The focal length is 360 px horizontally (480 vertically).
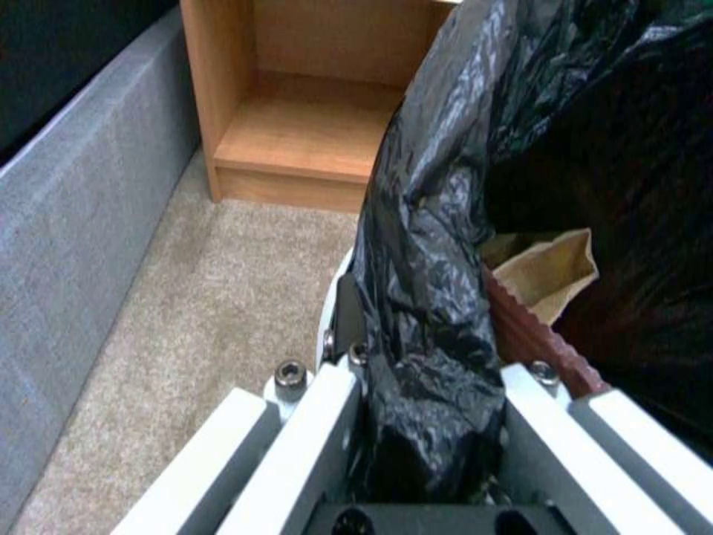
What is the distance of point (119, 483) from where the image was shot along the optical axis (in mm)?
371

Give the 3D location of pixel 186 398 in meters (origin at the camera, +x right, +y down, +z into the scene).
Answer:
(-0.203, 0.118, 0.430)

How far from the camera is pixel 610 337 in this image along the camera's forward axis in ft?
0.705

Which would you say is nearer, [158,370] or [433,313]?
[433,313]

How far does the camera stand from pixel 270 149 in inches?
24.97

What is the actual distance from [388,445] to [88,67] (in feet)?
1.819

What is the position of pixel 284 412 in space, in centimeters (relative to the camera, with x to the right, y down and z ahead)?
(-1.8, 2.8, 9.3)

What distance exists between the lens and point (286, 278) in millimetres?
555

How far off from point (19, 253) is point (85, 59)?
225 mm

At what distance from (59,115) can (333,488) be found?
49.6cm

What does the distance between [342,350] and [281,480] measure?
0.039 m

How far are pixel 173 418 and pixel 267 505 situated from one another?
41.5 centimetres

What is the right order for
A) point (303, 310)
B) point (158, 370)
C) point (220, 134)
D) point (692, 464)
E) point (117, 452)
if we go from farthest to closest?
1. point (220, 134)
2. point (303, 310)
3. point (158, 370)
4. point (117, 452)
5. point (692, 464)

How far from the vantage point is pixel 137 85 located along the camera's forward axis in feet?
1.648

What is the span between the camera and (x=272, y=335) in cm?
49.3

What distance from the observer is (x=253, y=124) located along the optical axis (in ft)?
2.227

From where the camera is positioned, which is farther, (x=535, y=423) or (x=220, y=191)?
(x=220, y=191)

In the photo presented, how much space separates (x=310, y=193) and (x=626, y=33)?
54.9 centimetres

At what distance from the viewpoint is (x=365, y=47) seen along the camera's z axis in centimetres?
79.9

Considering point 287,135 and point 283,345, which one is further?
point 287,135

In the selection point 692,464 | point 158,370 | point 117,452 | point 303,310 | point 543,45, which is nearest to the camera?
point 692,464

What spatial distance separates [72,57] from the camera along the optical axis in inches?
16.86

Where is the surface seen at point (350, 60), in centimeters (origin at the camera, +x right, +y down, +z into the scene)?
(-1.5, -34.6, 81.6)
